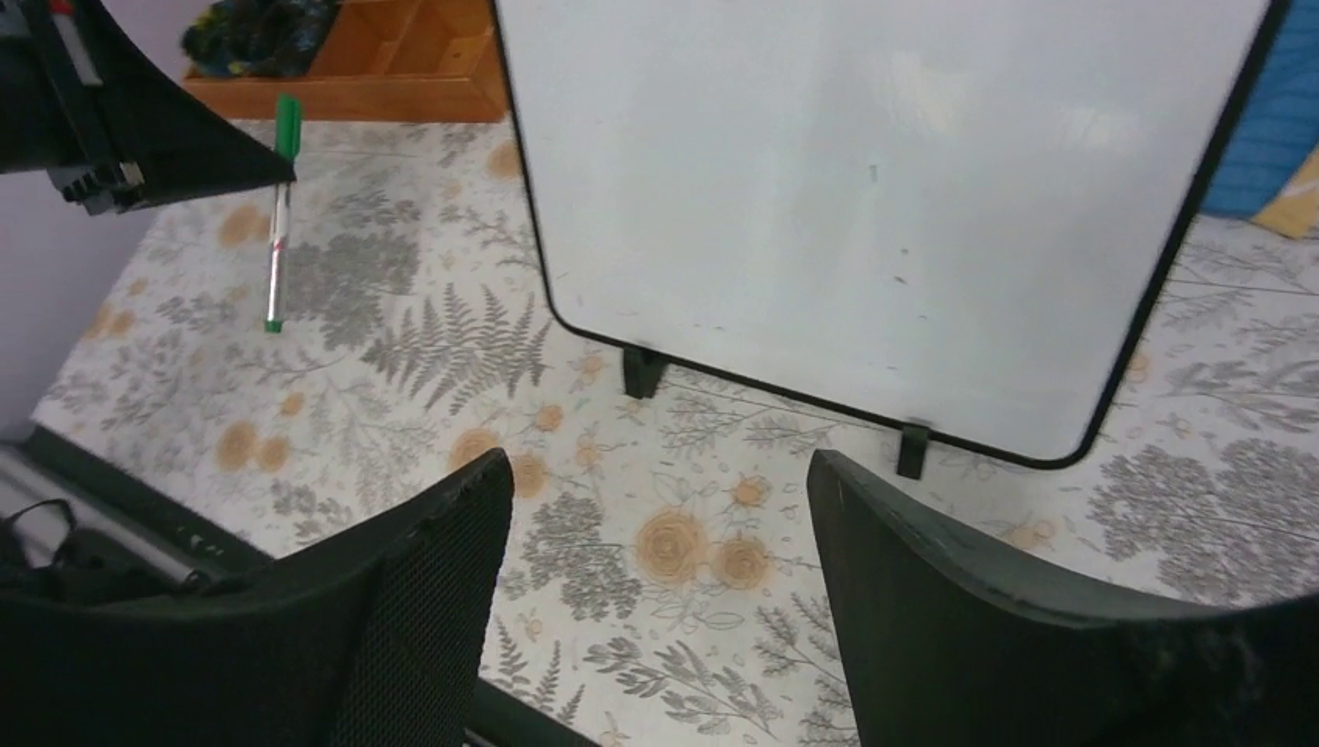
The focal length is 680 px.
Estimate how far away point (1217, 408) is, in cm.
31.6
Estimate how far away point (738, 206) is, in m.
0.313
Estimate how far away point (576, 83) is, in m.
0.319
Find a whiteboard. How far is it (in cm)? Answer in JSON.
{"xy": [859, 185], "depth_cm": 27.8}
